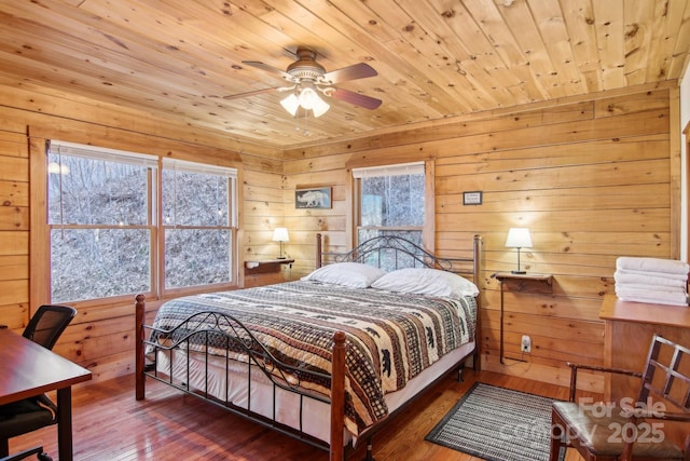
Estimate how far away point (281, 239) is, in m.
5.09
